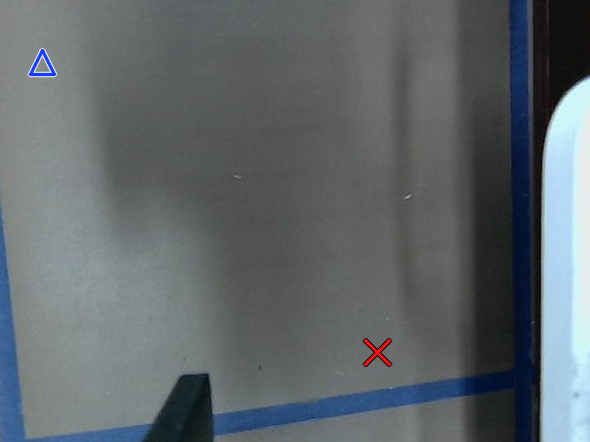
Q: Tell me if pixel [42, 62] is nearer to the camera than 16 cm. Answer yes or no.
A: No.
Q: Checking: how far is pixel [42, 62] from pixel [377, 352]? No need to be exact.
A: Approx. 20 cm.
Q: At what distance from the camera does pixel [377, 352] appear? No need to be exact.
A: Approx. 29 cm.
